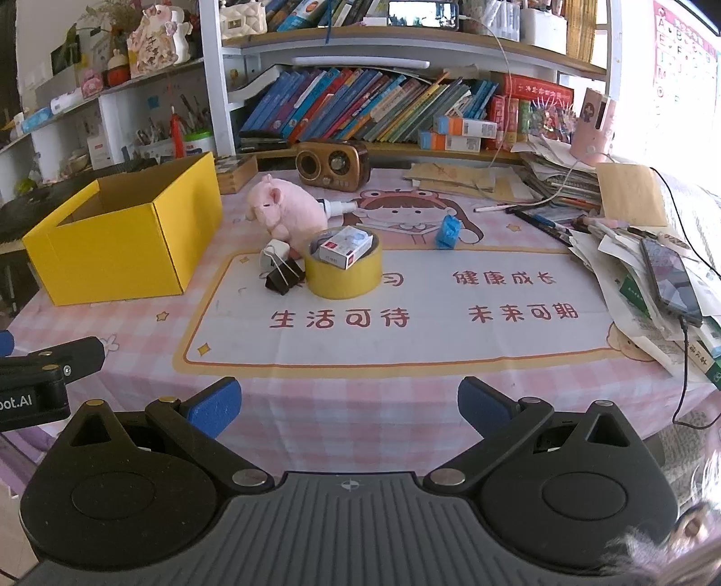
| printed desk mat position in the image | (406,311) |
| shallower of point (390,193) and the pink plush pig | the pink plush pig |
| distance from camera to the black binder clip | 14.0 inches |
| brown radio-style speaker in view | yes |
